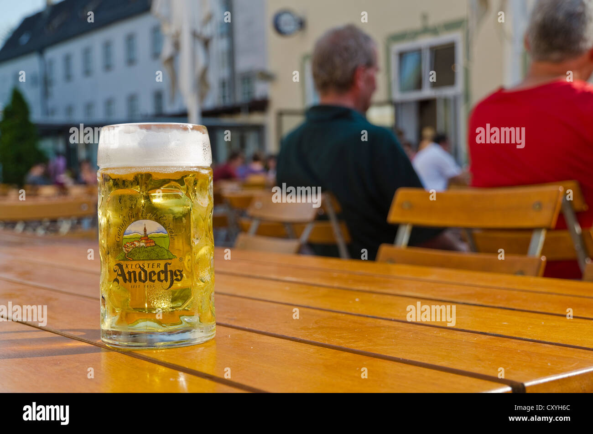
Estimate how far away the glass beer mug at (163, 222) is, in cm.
73.5
